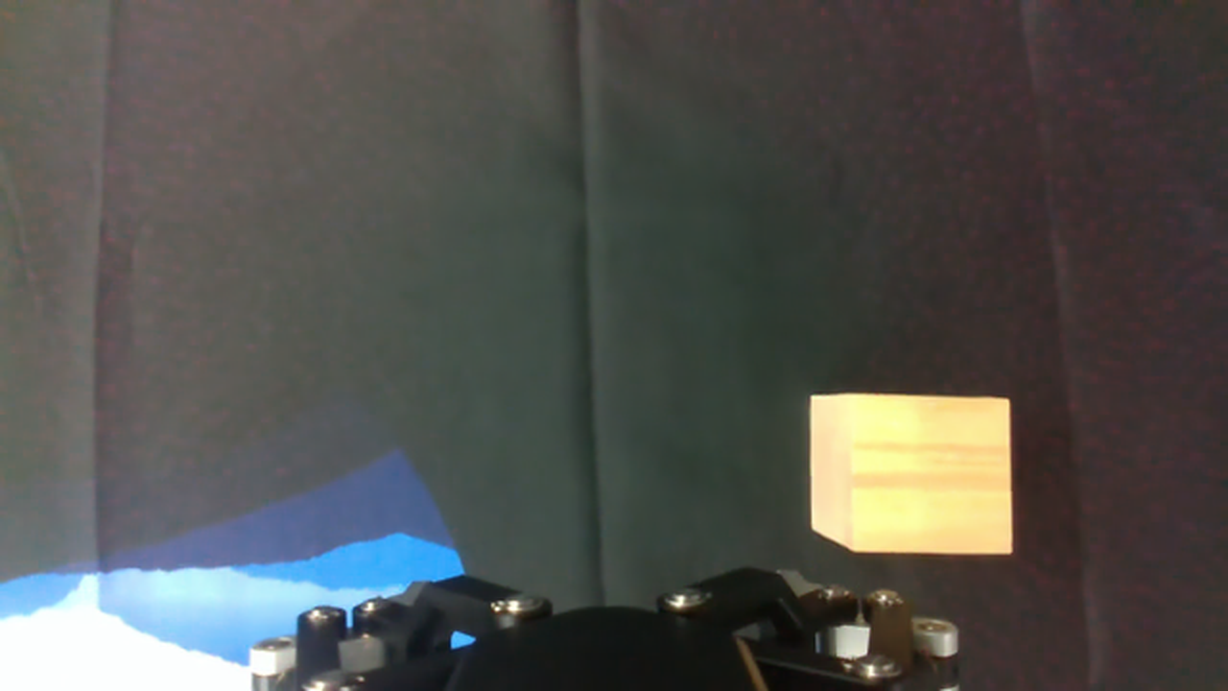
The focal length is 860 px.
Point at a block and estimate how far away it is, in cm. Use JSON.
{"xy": [910, 452], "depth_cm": 32.8}
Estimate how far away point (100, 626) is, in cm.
36.5
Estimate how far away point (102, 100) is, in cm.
38.5
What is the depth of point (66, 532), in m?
0.368
